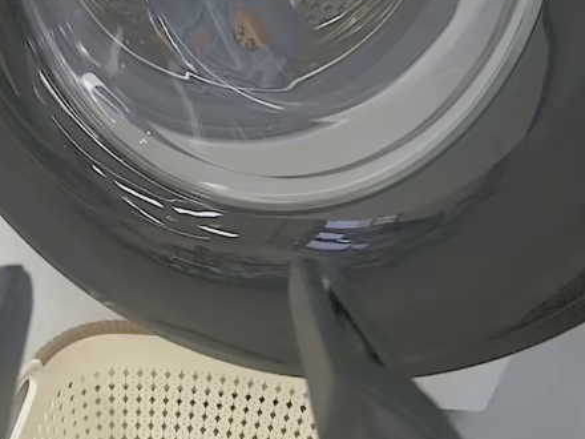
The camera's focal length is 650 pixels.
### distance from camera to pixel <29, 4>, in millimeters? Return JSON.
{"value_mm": 404}

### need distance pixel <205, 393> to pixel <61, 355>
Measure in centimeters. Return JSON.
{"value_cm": 13.3}

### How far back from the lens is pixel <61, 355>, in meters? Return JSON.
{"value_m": 0.520}

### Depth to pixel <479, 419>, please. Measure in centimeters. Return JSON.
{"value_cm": 69.9}

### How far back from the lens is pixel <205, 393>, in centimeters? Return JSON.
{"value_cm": 58.4}

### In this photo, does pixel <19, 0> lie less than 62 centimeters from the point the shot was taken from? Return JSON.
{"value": true}

